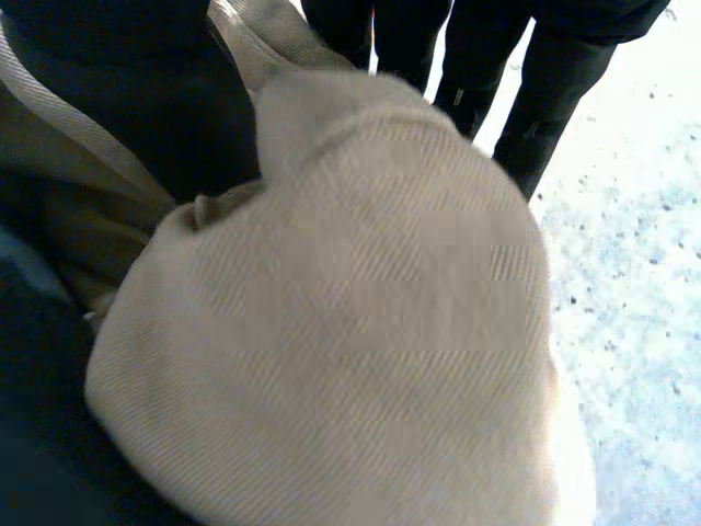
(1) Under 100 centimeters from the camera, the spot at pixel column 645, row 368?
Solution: yes
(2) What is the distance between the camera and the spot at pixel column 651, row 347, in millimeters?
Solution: around 475 millimeters
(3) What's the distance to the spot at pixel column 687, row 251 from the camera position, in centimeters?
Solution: around 50.1 centimeters
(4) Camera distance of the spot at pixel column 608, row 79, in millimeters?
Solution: around 571 millimeters
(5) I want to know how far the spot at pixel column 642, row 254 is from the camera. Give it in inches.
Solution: around 19.8 inches
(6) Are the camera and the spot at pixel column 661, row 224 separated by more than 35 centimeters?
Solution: yes
